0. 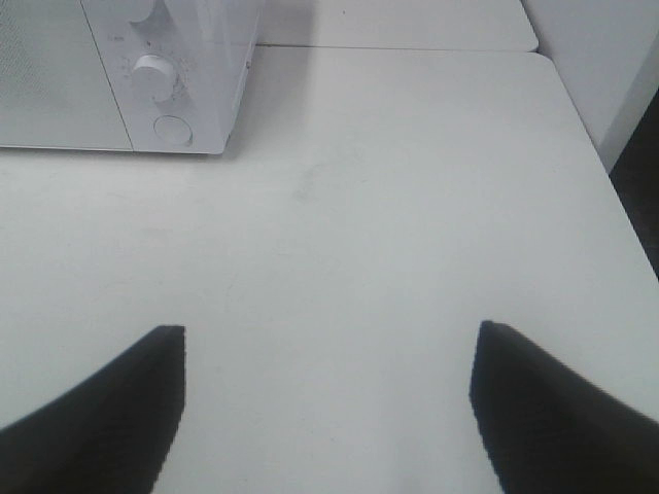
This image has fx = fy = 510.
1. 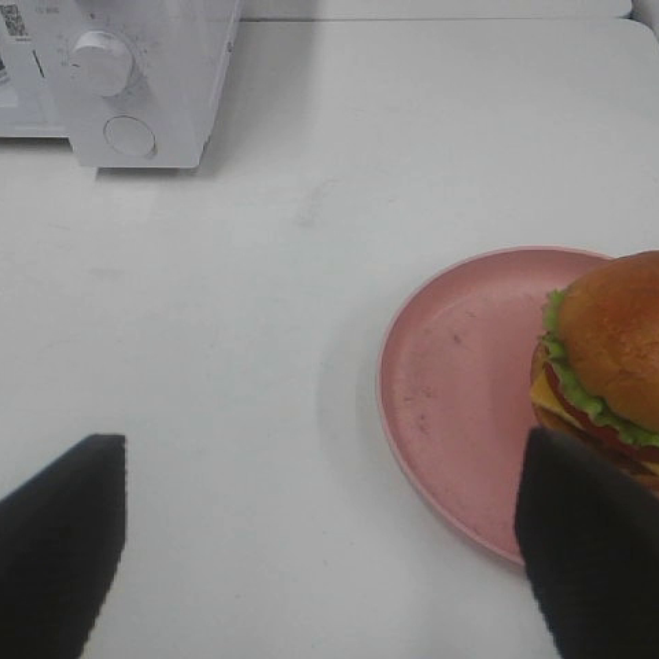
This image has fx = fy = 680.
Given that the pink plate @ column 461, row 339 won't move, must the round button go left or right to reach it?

Right.

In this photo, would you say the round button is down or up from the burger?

Up.

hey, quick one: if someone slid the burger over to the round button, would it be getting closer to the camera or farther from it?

Farther.

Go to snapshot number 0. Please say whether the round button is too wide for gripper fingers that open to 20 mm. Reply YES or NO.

YES.

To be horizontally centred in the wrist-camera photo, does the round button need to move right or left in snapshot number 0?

Right.

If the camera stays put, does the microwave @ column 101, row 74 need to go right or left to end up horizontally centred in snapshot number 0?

Right.

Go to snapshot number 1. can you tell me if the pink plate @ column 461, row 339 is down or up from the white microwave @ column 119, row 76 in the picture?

Down.

